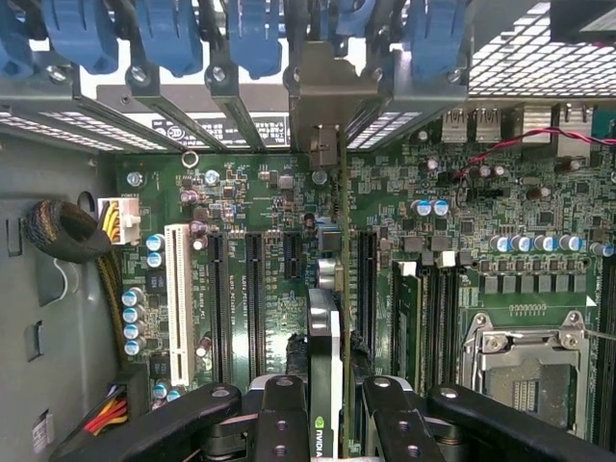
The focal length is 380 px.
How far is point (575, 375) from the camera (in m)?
0.222
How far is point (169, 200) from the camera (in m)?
0.206
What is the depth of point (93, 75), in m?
0.092
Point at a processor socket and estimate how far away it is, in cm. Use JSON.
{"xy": [531, 370], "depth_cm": 22.0}
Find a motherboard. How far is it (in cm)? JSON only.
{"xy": [482, 271], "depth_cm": 21.5}
